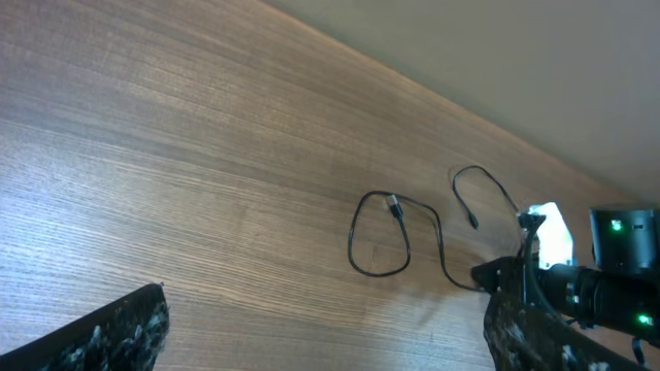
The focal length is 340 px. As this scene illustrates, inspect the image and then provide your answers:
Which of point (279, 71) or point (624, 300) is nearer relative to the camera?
point (624, 300)

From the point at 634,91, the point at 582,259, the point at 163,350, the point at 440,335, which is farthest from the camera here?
the point at 582,259

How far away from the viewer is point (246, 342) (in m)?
0.33

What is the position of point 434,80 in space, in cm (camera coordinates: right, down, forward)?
(17.1, -17.4, 54.8)

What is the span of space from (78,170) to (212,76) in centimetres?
17.0

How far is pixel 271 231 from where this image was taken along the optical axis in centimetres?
36.9

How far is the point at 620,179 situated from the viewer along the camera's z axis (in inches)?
28.29

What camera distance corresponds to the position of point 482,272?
1.479 feet

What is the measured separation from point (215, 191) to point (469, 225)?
0.37 meters

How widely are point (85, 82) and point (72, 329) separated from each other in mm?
351

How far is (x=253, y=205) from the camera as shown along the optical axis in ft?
1.21

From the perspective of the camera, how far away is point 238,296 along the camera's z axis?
1.099 feet

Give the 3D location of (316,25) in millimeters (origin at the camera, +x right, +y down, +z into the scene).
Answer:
(-21, -233, 482)

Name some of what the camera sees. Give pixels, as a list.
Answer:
- cable (392,204)

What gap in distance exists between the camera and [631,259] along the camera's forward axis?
29.5 centimetres

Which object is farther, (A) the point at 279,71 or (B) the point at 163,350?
(A) the point at 279,71

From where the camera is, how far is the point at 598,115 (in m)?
0.56

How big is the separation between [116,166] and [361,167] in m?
0.28
